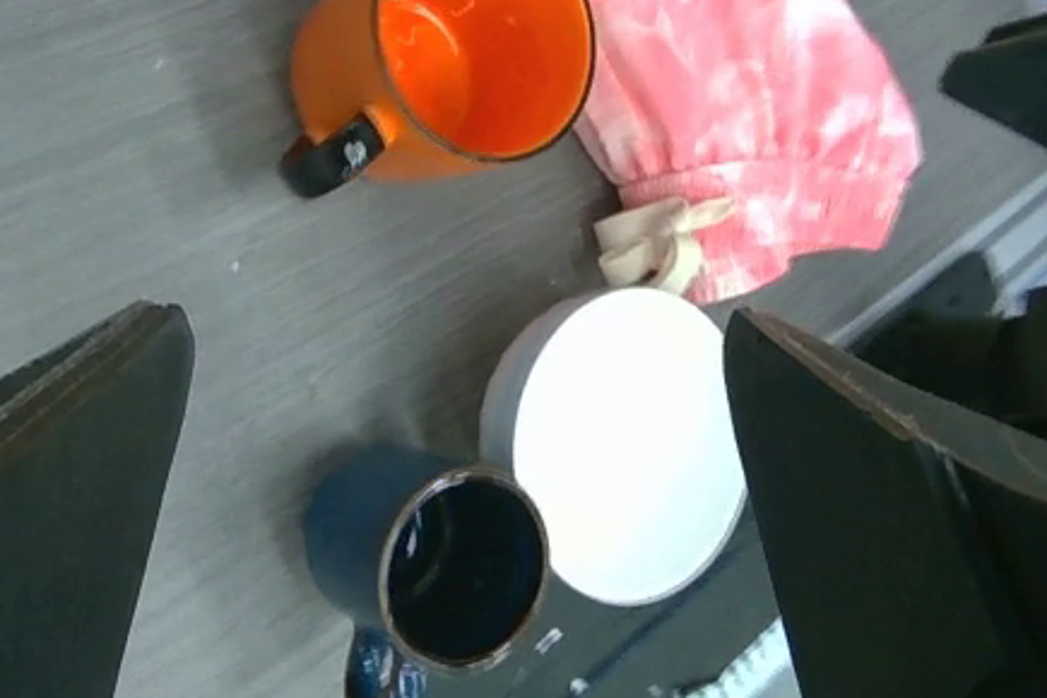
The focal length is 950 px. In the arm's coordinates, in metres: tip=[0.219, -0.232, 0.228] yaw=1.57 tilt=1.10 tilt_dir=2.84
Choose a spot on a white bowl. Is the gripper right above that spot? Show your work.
White bowl: pixel (605, 415)
Spot straight below the gripper: (149, 340)
Offset right in the picture ≈ 0.159 m
Offset up in the picture ≈ -0.027 m
Picture right, in the arm's axes = (cos(yaw), sin(yaw)) = (cos(1.57), sin(1.57)) = (0.001, 1.000)
Picture up, in the arm's axes = (-sin(yaw), cos(yaw)) = (-1.000, 0.001)
Move = offset right · picture right + offset up · picture up = 0.159 · (0.001, 1.000) + (-0.027) · (-1.000, 0.001) = (0.027, 0.159) m
Target = tip + move = (0.219, -0.232) + (0.027, 0.159) = (0.246, -0.073) m
Distance to move = √(0.027² + 0.159²) = 0.161 m
Lined up (within 0.02 m)? 0.161 ≥ 0.02, so no
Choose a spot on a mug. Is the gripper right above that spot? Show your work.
Mug: pixel (444, 63)
Spot straight below the gripper: (149, 340)
Offset right in the picture ≈ 0.111 m
Offset up in the picture ≈ 0.115 m
Picture right, in the arm's axes = (cos(yaw), sin(yaw)) = (cos(1.57), sin(1.57)) = (0.001, 1.000)
Picture up, in the arm's axes = (-sin(yaw), cos(yaw)) = (-1.000, 0.001)
Move = offset right · picture right + offset up · picture up = 0.111 · (0.001, 1.000) + 0.115 · (-1.000, 0.001) = (-0.115, 0.111) m
Target = tip + move = (0.219, -0.232) + (-0.115, 0.111) = (0.104, -0.121) m
Distance to move = √((-0.115)² + 0.111²) = 0.160 m
Lined up (within 0.02 m)? 0.160 ≥ 0.02, so no
